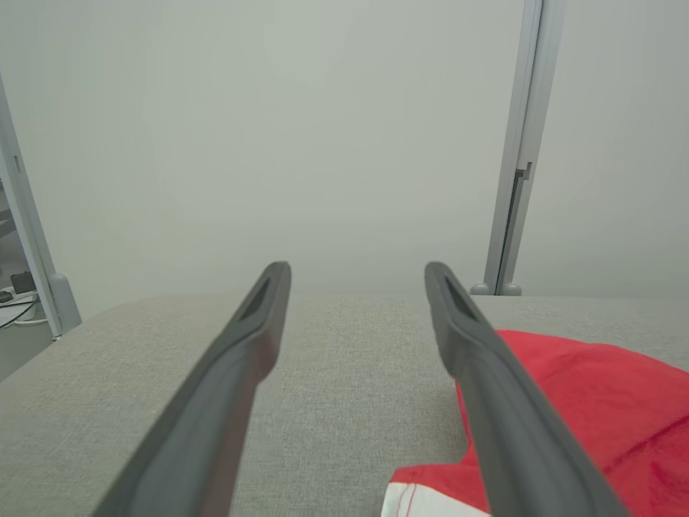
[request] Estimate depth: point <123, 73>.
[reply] Roughly 65.4 centimetres.
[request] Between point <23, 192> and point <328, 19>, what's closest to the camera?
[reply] The nearer one is point <328, 19>.
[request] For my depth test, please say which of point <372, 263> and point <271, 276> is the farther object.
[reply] Point <372, 263> is the farther one.
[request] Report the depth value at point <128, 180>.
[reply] Roughly 73.7 centimetres from the viewpoint.
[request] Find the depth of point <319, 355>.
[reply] Estimated at 35.1 centimetres.
